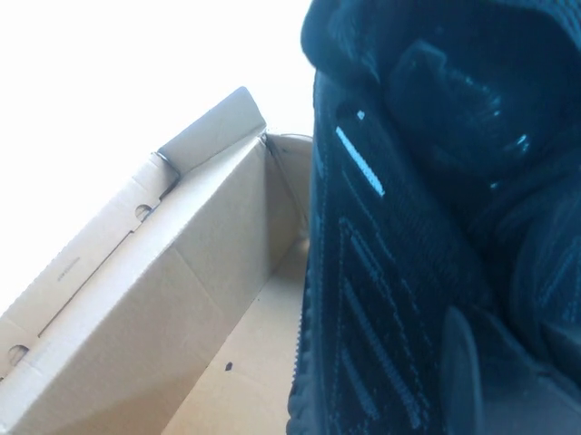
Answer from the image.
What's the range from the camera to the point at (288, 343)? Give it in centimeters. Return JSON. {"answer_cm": 45.9}
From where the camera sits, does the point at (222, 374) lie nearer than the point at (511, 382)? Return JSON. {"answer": false}
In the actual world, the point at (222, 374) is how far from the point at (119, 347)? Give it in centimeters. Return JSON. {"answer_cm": 9.5}
